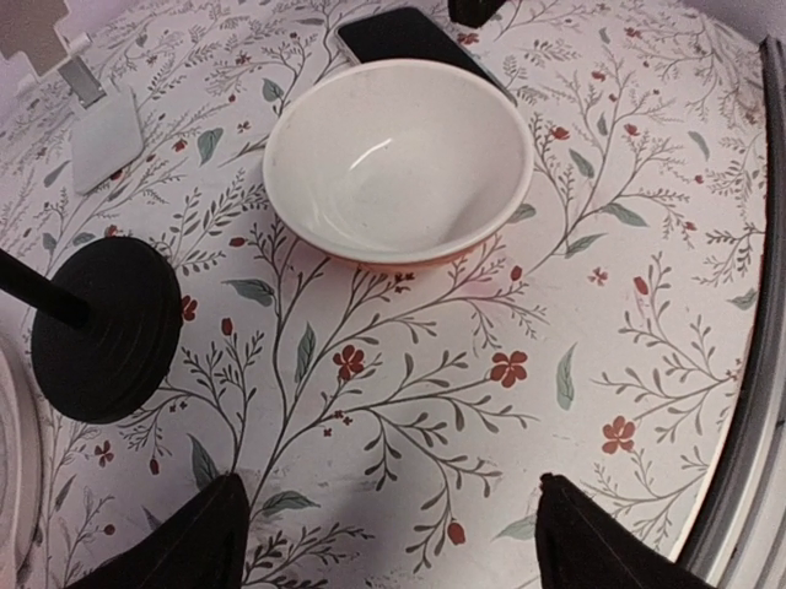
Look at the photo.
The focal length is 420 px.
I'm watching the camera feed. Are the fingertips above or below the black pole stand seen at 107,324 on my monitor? Below
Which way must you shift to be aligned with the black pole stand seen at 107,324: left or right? Left
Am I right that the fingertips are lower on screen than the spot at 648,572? No
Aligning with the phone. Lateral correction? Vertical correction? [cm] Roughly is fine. Right by 1 cm, then up by 14 cm
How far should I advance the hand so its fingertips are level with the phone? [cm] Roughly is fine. 26 cm
